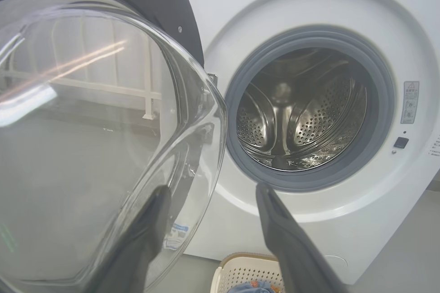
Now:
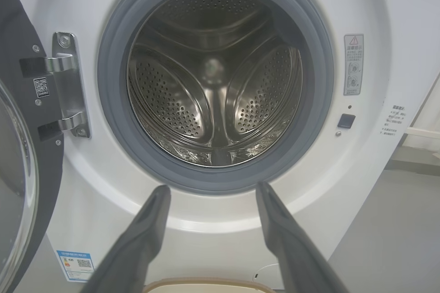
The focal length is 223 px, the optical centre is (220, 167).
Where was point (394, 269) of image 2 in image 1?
[436, 281]
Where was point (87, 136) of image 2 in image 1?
[210, 143]
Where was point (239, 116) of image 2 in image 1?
[299, 130]
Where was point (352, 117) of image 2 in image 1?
[406, 140]
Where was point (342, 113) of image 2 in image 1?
[398, 137]
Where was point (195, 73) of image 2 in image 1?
[267, 94]
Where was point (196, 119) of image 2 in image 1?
[261, 131]
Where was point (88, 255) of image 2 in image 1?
[186, 228]
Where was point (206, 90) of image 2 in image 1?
[274, 108]
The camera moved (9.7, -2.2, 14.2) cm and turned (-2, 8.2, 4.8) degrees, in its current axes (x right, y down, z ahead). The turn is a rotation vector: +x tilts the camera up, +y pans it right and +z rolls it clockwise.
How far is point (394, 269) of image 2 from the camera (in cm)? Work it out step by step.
Match in image 1: (436, 281)
Lens distortion: too large to triangulate
Depth ≈ 69.3 cm
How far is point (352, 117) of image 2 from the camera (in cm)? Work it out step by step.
Match in image 1: (406, 140)
Lens distortion: too large to triangulate
Depth ≈ 34.1 cm
